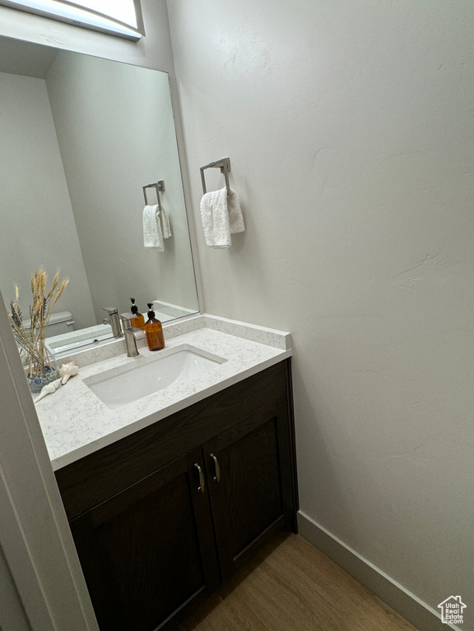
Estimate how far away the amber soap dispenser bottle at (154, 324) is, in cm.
142.0
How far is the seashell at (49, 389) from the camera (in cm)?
111.7
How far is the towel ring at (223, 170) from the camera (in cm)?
130.6
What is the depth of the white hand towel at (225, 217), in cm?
129.6
